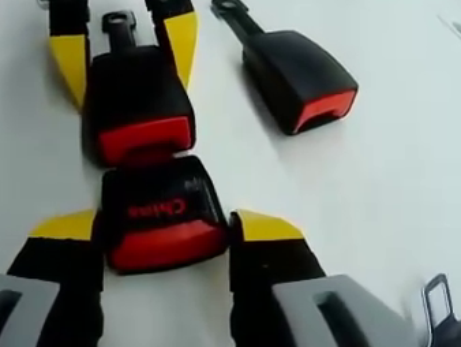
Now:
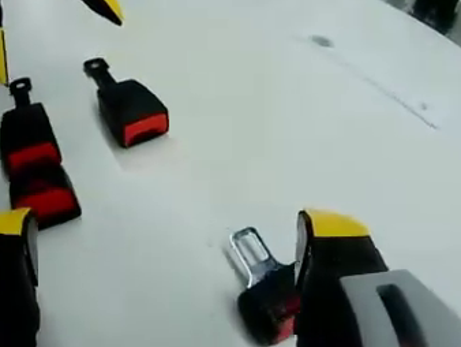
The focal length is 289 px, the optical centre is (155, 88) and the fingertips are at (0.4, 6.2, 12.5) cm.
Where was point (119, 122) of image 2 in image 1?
[297, 94]
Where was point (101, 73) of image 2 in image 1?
[238, 15]
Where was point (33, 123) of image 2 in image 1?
[147, 80]
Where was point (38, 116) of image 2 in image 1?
[158, 69]
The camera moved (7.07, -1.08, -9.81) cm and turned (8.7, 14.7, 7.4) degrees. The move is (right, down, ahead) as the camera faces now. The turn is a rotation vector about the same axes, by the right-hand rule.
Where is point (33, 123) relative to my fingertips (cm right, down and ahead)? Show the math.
Match in image 1: (147, 80)
Lens distortion: too large to triangulate
Depth ≈ 24.6 cm
Right of the camera ≈ -11.2 cm
Down from the camera ≈ 3.2 cm
Offset = (right, down, depth) - fingertips = (-11.2, 3.2, 24.6) - (0.4, 6.2, 12.5) = (-11.6, -3.0, 12.1) cm
Is that point where the fingertips would close? no
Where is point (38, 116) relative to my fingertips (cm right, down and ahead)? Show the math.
Match in image 1: (158, 69)
Lens distortion: too large to triangulate
Depth ≈ 25.4 cm
Right of the camera ≈ -11.0 cm
Down from the camera ≈ 2.6 cm
Offset = (right, down, depth) - fingertips = (-11.0, 2.6, 25.4) - (0.4, 6.2, 12.5) = (-11.4, -3.6, 12.9) cm
Is that point where the fingertips would close? no
